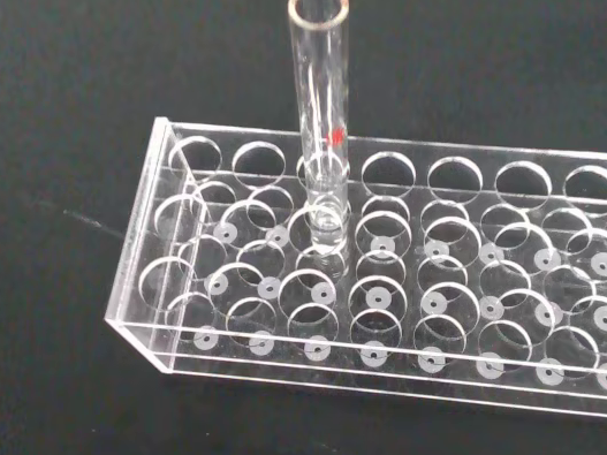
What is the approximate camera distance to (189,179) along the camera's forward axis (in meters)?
0.276

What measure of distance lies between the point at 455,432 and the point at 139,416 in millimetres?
129

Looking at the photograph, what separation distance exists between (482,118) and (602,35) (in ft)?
0.271

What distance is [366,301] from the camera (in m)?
0.288

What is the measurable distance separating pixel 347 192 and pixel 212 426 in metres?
0.112

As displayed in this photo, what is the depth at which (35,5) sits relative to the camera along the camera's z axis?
396 mm

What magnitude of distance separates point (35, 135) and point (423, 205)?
205 millimetres

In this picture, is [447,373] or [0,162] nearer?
[447,373]

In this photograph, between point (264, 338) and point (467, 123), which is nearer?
point (264, 338)

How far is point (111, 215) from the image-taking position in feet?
1.100

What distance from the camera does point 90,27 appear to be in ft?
1.269

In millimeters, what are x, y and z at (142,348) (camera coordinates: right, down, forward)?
(-60, 45, 265)

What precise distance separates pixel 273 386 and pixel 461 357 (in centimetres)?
7.9

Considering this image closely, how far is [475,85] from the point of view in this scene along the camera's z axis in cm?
35.4

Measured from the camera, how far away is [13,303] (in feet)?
1.047

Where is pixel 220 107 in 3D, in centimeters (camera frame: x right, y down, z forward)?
(-4.2, -6.1, 35.9)

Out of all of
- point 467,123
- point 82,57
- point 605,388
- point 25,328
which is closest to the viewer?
point 605,388

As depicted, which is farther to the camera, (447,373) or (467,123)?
(467,123)

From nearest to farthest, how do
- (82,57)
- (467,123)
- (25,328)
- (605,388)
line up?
(605,388) → (25,328) → (467,123) → (82,57)

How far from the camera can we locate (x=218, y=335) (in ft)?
0.975

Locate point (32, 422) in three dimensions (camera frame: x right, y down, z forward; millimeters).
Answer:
(-111, 80, 295)

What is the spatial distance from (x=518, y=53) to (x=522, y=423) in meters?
0.188

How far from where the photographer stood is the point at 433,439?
0.281 m
